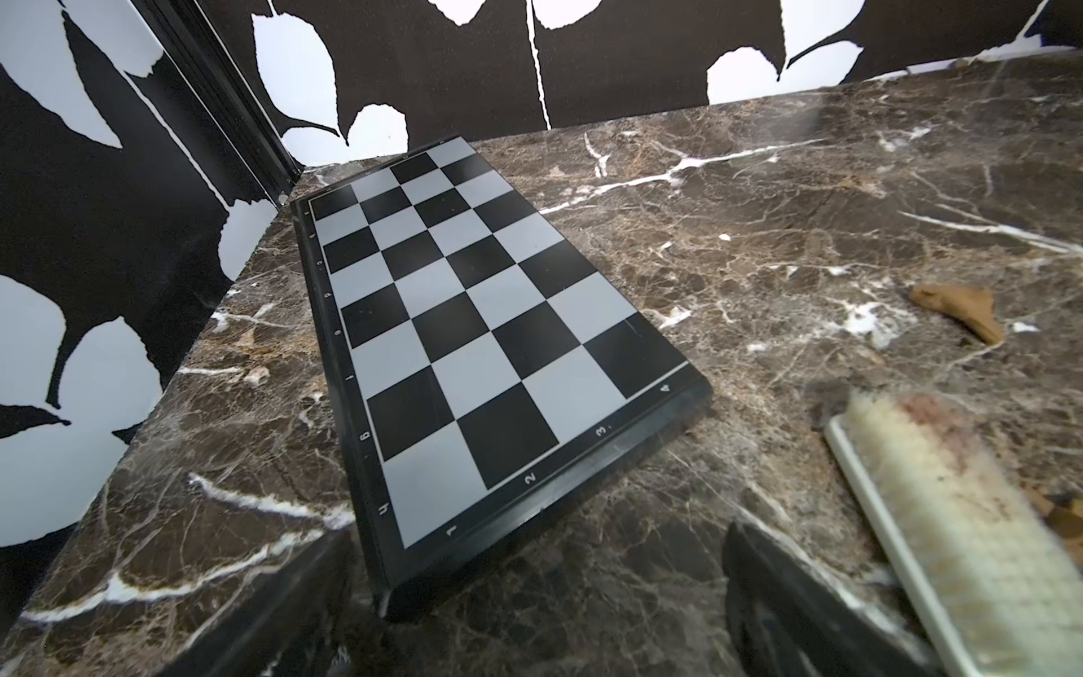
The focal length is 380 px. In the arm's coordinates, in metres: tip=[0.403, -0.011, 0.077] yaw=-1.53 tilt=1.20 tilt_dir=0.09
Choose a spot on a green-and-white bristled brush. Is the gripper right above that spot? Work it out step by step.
Green-and-white bristled brush: at (968, 506)
Where the gripper would land: (555, 591)
Offset right in the picture ≈ 0.131 m
Offset up in the picture ≈ 0.014 m
Picture right, in the arm's axes = (cos(yaw), sin(yaw)) = (cos(-1.53), sin(-1.53)) = (0.041, -0.999)
Picture up, in the arm's axes = (-sin(yaw), cos(yaw)) = (0.999, 0.041)
Move = offset right × picture right + offset up × picture up = 0.131 × (0.041, -0.999) + 0.014 × (0.999, 0.041) = (0.019, -0.130) m
Goal = tip + move = (0.403, -0.011) + (0.019, -0.130) = (0.422, -0.141) m
Distance to move = √(0.019² + (-0.130)²) = 0.131 m
Lined up (within 0.02 m)? 0.131 ≥ 0.02, so no
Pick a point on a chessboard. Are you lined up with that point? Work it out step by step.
Chessboard: at (502, 374)
Where the gripper would land: (555, 591)
Offset right in the picture ≈ -0.017 m
Offset up in the picture ≈ 0.072 m
Picture right, in the arm's axes = (cos(yaw), sin(yaw)) = (cos(-1.53), sin(-1.53)) = (0.041, -0.999)
Picture up, in the arm's axes = (-sin(yaw), cos(yaw)) = (0.999, 0.041)
Move = offset right × picture right + offset up × picture up = -0.017 × (0.041, -0.999) + 0.072 × (0.999, 0.041) = (0.071, 0.020) m
Goal = tip + move = (0.403, -0.011) + (0.071, 0.020) = (0.474, 0.009) m
Distance to move = √(0.071² + 0.020²) = 0.074 m
Lined up (within 0.02 m)? 0.074 ≥ 0.02, so no
